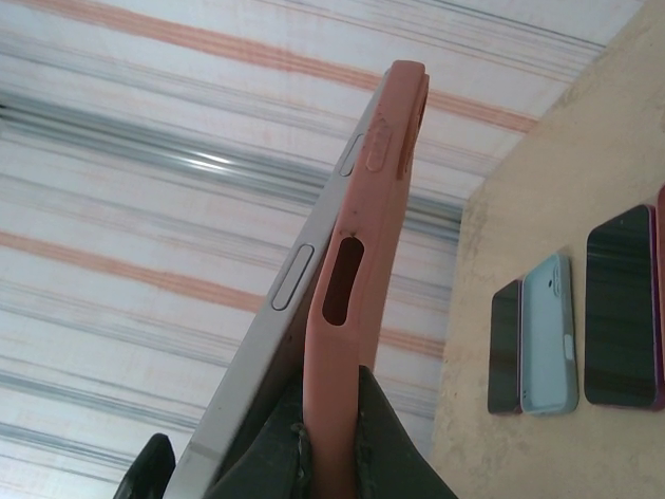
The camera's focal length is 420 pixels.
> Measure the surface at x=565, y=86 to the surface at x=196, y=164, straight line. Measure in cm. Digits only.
64.2
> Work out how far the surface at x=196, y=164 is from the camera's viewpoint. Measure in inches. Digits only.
32.5
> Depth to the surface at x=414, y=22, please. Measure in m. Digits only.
0.465
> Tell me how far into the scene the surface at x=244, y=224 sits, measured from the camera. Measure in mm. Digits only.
807
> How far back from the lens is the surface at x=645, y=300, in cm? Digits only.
28.9
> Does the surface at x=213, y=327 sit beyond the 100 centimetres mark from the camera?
No
